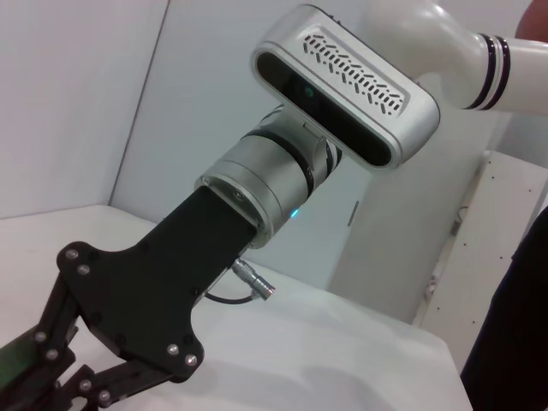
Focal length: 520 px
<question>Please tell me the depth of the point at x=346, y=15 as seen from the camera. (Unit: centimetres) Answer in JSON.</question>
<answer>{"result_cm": 79}</answer>
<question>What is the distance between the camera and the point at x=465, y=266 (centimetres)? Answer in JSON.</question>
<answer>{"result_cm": 184}</answer>
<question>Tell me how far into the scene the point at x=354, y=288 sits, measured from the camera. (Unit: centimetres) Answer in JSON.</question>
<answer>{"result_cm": 179}</answer>
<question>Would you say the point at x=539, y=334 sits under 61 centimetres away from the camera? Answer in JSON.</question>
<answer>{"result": false}</answer>
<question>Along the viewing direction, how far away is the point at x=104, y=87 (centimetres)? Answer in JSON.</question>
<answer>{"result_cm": 72}</answer>
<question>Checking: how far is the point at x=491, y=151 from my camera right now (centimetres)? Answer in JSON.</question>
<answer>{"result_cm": 183}</answer>
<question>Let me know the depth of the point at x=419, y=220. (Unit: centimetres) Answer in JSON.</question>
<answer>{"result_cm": 183}</answer>
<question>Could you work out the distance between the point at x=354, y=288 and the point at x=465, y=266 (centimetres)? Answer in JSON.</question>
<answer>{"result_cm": 40}</answer>
